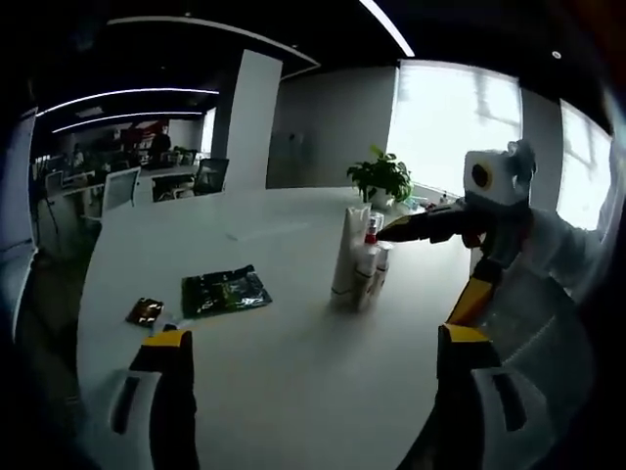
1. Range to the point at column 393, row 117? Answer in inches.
Around 89.9 in
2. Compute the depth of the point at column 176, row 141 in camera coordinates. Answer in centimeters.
Around 434.5 cm
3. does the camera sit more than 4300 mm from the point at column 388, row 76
No
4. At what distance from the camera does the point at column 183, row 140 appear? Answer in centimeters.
Around 447.8 cm
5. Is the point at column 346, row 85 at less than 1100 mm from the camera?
No
